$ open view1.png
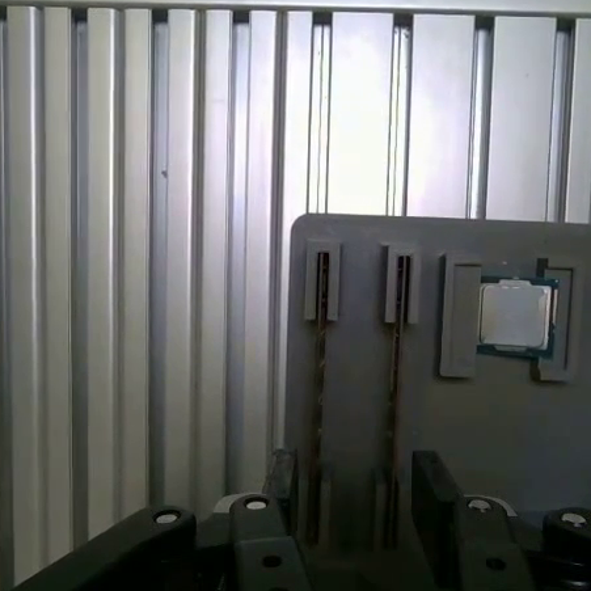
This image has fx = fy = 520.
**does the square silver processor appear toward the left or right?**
right

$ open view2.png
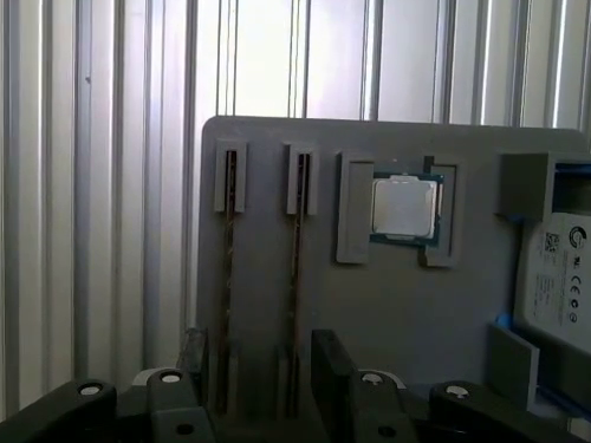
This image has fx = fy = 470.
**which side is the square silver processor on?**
right

